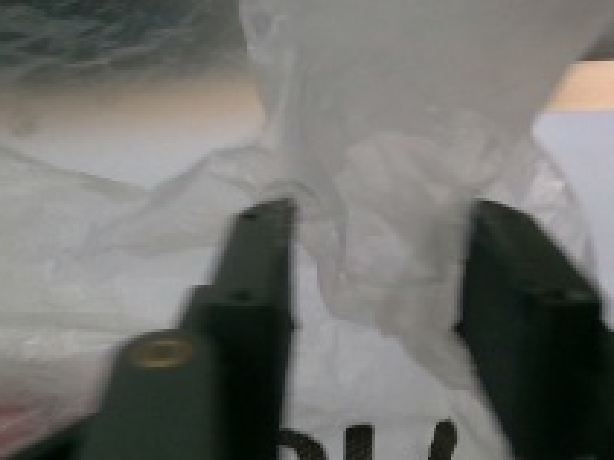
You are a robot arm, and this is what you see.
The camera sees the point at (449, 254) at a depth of 0.115 m.
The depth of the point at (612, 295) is 0.251 m.
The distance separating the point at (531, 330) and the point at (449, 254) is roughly 0.038 m.
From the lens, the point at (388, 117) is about 0.122 m away.
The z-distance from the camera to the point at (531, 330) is 0.077 m.
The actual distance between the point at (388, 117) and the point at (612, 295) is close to 0.175 m.
